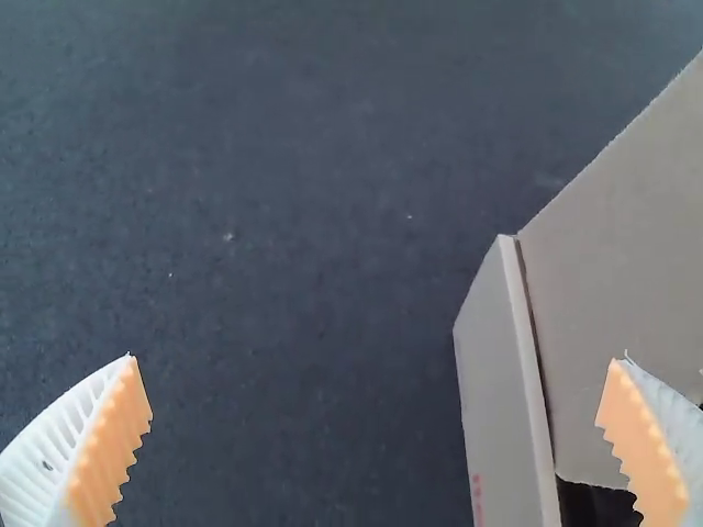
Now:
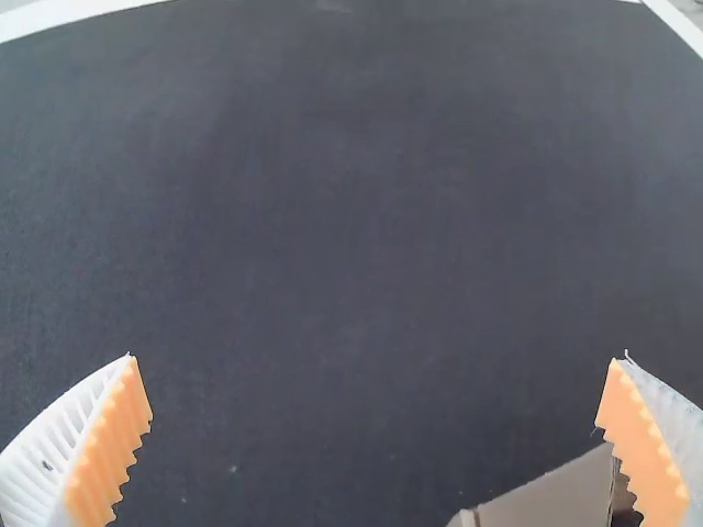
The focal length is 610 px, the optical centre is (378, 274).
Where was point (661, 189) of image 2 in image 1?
[673, 20]
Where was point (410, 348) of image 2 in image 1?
[424, 120]
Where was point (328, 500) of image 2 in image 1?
[335, 271]
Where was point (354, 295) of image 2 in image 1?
[364, 72]
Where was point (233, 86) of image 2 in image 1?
out of view
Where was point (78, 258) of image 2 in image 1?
[74, 58]
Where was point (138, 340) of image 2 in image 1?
[132, 121]
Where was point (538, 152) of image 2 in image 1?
out of view
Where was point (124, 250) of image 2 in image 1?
[123, 45]
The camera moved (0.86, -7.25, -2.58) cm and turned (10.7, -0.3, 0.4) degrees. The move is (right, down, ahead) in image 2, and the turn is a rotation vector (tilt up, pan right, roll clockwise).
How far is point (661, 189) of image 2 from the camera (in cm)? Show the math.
Same point in image 1: (673, 20)
Lens distortion: too large to triangulate
Depth by eye ≈ 52.5 cm
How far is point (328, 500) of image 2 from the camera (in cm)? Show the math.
Same point in image 1: (335, 271)
Lens distortion: too large to triangulate
Depth by eye ≈ 32.0 cm
